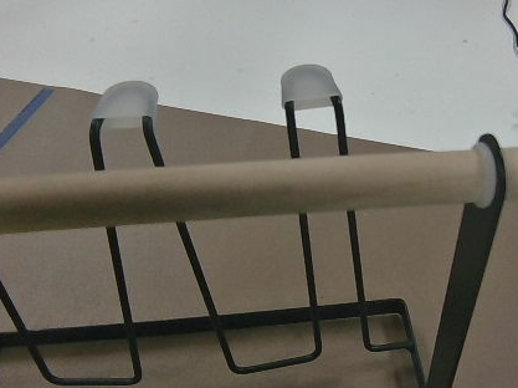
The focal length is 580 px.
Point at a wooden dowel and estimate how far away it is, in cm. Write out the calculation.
Position in the image: (113, 198)
Endpoints: (218, 164), (221, 216)
Span in the image = sqrt((221 - 218)^2 + (216 - 164)^2) = 52 px
Physical span ≈ 1.3 cm
Depth = focal length * physical span / span in the image = 580 * 1.3 / 52 = 14.5 cm
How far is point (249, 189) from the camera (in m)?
0.141
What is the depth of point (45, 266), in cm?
33.7
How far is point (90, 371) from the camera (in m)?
0.294
